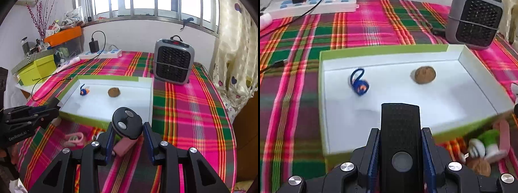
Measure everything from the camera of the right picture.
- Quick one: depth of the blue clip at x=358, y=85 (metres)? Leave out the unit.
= 0.212
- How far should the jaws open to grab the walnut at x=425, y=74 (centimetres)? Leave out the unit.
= 3.1
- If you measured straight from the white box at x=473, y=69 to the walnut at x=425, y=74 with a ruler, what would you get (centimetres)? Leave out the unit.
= 10.2
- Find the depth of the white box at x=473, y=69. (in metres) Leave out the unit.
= 0.280
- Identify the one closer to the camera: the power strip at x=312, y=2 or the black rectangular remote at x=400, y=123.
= black rectangular remote
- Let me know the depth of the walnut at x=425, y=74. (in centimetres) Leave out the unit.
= 23.8
